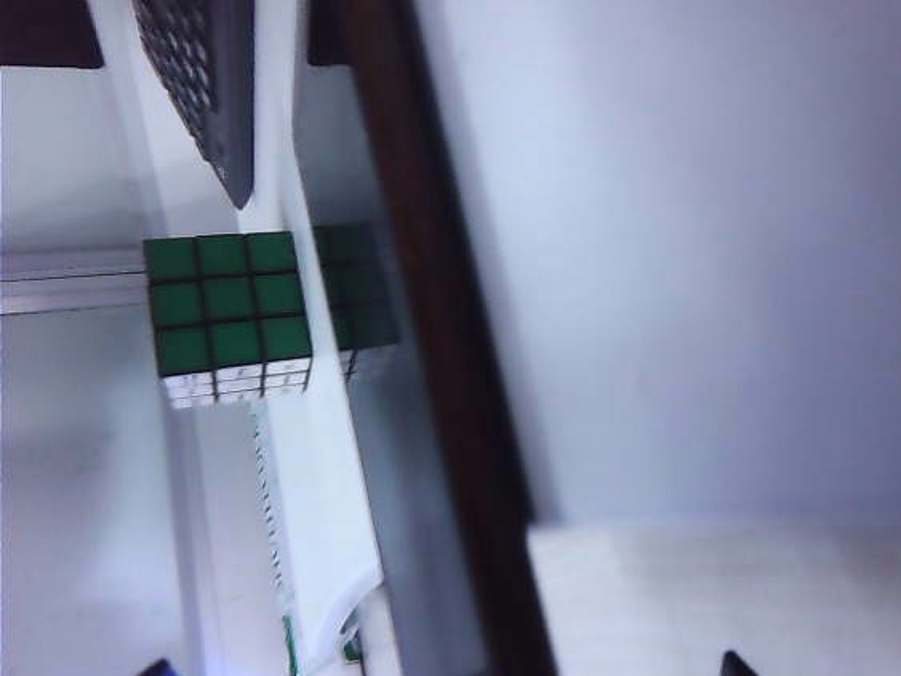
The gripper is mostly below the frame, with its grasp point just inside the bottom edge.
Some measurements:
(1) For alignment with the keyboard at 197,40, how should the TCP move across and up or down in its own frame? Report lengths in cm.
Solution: It's 16.2 centimeters left and 3.5 centimeters up in the gripper's frame.
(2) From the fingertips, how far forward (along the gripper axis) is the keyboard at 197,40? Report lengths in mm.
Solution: 341 millimeters.
